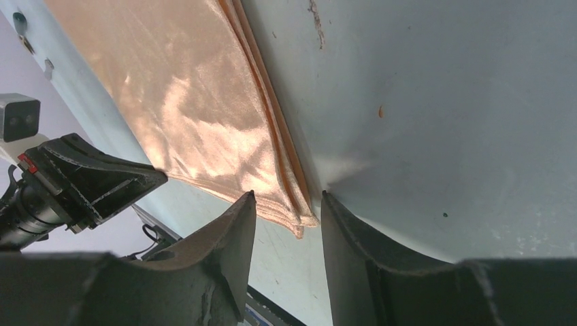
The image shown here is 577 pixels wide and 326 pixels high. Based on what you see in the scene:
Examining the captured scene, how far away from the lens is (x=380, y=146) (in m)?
0.109

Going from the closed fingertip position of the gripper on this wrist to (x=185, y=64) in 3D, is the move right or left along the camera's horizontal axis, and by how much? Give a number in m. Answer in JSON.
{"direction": "left", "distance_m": 0.060}

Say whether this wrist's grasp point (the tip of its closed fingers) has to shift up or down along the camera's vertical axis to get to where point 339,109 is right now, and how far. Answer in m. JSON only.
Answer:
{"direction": "up", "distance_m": 0.037}

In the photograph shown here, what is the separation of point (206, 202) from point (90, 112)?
0.346 meters

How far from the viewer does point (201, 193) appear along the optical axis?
30.0 centimetres

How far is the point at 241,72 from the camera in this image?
13.8cm

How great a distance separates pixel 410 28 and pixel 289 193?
0.103 metres

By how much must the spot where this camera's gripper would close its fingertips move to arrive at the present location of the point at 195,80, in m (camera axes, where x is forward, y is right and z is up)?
(0.022, -0.054, 0.066)

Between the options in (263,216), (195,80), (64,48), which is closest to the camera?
(195,80)

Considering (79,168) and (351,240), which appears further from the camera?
(79,168)

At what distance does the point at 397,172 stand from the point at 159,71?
0.172m

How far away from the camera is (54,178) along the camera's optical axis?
0.295m

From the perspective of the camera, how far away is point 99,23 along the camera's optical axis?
23.1cm

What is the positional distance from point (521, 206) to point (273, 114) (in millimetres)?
98

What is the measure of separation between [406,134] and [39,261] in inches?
3.80

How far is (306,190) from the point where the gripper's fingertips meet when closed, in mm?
12

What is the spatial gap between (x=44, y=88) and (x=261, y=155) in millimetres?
813

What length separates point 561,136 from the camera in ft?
0.229

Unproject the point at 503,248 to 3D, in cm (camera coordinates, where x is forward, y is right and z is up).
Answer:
(9.6, 7.0, -2.8)

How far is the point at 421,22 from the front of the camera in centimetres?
7.7

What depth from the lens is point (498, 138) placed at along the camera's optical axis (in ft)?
0.261

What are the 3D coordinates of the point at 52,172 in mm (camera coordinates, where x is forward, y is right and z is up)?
(295, -242, -10)

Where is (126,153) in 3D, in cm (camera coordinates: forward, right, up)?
(46.3, -26.0, 1.6)

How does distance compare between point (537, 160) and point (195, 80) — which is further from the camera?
point (195, 80)

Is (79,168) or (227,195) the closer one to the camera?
(227,195)

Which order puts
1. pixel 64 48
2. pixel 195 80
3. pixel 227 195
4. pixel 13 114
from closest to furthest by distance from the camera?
pixel 195 80, pixel 227 195, pixel 13 114, pixel 64 48

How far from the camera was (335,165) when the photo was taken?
0.436ft
